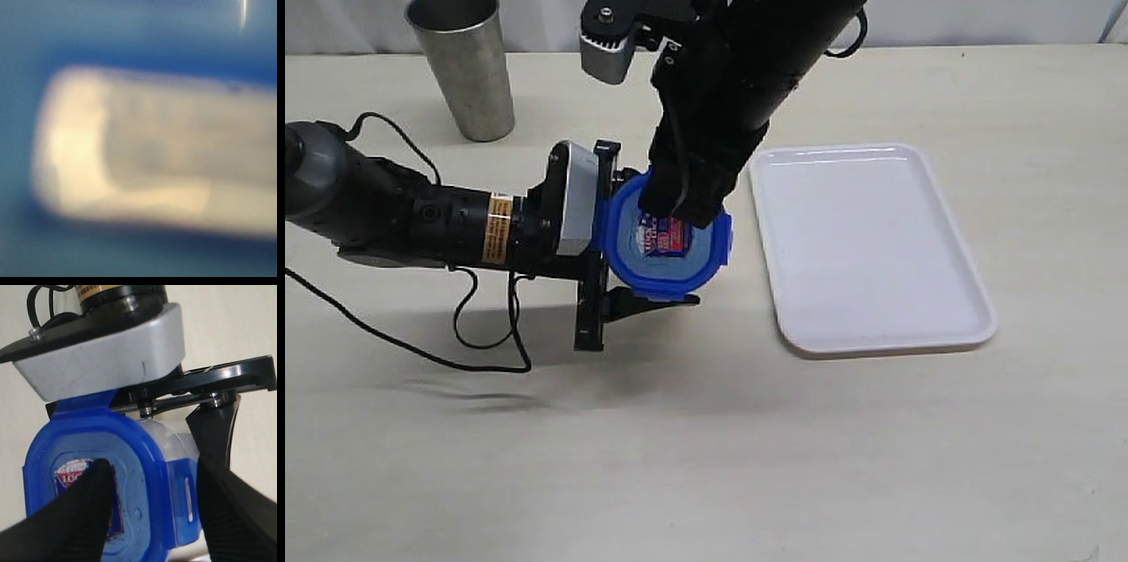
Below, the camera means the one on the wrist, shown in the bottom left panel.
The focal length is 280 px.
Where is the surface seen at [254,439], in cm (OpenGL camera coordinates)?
(11.2, -1.6, -27.5)

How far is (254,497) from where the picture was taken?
8.2 cm

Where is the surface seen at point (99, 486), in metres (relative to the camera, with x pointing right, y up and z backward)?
(-0.013, -0.020, -0.093)

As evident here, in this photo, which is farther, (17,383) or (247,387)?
(17,383)

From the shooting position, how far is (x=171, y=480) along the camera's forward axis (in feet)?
0.381

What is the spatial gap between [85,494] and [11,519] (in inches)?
8.66

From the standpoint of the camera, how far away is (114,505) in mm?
121

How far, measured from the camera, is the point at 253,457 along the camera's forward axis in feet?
0.905

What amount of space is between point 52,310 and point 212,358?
15.9 cm

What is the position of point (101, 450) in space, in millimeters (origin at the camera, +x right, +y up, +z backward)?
(-16, -12, -122)

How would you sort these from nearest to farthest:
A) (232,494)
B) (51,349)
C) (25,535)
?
(25,535)
(232,494)
(51,349)

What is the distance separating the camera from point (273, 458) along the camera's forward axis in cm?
27.6

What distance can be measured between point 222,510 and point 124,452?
4.8cm

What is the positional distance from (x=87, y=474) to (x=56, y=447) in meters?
0.037

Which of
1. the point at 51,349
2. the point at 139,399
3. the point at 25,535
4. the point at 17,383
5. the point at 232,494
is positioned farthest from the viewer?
the point at 17,383

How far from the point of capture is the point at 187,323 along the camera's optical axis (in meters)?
0.271

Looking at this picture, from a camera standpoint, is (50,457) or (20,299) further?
(20,299)

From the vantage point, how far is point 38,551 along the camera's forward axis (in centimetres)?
5.4

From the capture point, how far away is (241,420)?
0.275m

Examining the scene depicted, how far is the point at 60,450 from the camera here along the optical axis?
0.130 meters

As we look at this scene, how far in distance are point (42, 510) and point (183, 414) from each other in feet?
0.672

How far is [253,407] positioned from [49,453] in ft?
0.689

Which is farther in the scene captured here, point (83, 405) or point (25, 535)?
point (83, 405)
